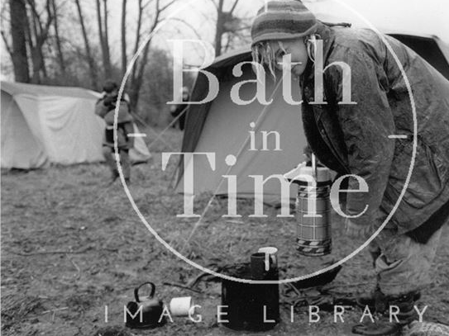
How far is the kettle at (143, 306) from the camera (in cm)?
272.1
